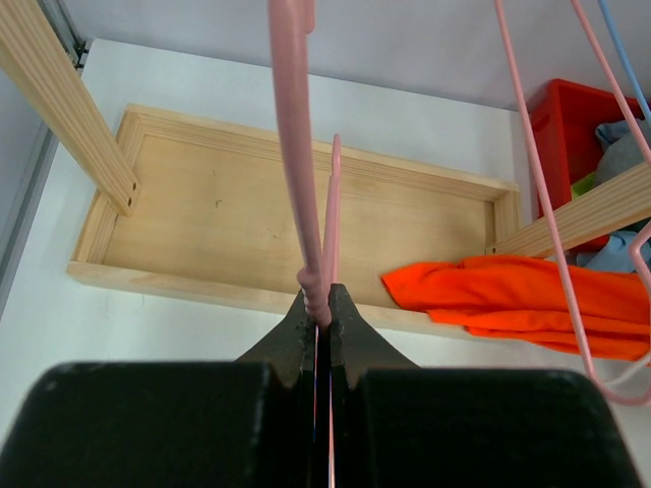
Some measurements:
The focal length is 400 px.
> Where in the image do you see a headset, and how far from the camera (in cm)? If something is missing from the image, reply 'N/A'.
N/A
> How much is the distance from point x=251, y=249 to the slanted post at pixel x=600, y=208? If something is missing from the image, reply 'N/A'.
40.6 cm.
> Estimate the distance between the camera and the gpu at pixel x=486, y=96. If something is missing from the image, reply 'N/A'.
N/A
